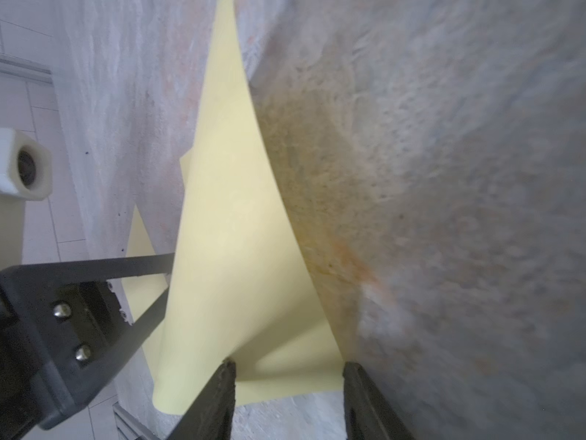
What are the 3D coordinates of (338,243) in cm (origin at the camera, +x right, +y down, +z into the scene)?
(1.7, 0.9, 9.4)

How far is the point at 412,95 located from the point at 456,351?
70mm

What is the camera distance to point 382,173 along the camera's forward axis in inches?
3.17

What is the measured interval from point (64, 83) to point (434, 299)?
0.679m

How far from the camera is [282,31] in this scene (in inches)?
4.03

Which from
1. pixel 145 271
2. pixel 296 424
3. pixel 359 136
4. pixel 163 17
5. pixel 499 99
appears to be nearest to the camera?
pixel 499 99

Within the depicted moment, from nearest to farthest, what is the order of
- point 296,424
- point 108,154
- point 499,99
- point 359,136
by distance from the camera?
point 499,99 → point 359,136 → point 296,424 → point 108,154

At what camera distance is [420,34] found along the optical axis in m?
0.071

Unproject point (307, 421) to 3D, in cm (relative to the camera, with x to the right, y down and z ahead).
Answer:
(0.7, 9.1, 11.4)

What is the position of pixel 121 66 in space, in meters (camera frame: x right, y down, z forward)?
(-0.165, -0.136, 0.241)

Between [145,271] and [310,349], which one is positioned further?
[145,271]

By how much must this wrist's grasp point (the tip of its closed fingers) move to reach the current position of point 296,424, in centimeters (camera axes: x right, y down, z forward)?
(0.3, 4.1, 2.7)

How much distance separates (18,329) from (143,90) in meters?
0.179

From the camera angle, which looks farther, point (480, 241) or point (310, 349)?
point (310, 349)

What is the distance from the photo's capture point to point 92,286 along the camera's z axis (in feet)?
0.437

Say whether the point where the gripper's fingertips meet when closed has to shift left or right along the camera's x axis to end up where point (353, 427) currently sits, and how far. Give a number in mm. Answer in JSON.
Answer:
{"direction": "right", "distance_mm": 22}

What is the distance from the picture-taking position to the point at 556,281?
2.21 inches

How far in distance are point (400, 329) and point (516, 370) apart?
0.094 ft

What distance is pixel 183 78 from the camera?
162mm

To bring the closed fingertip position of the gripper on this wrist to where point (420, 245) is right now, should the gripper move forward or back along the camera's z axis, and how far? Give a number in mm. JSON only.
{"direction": "back", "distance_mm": 18}

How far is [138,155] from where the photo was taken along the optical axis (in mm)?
234

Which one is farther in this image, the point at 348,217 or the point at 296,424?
the point at 296,424

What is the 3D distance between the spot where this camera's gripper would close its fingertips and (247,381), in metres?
0.028

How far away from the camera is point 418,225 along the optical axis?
0.245 ft

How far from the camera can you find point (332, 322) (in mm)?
99

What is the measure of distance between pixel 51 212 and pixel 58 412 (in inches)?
25.71
